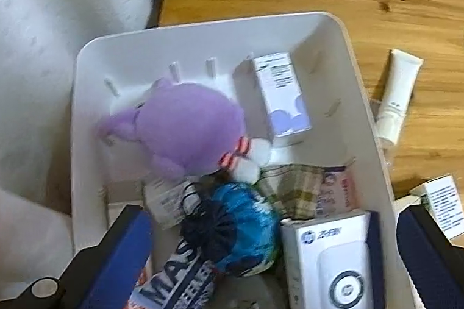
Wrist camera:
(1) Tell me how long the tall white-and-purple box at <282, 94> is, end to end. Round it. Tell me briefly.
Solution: About 0.08 metres, I think.
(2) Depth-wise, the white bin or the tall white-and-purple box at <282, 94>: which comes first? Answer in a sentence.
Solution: I'd say the white bin.
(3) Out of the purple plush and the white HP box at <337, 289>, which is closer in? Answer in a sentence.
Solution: I'd say the white HP box.
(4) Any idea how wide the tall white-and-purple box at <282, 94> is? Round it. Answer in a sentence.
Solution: That'd be about 0.04 metres.
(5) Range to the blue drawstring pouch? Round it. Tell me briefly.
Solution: Looks like 0.26 metres.
